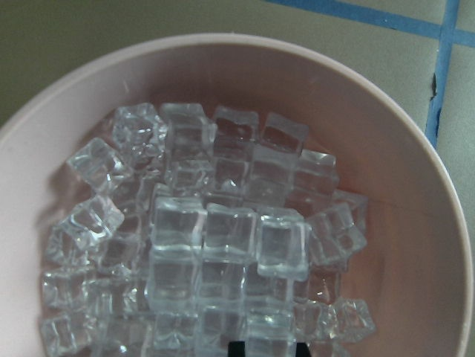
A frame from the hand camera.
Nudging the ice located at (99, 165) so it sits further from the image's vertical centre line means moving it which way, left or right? left
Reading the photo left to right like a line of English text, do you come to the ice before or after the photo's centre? before
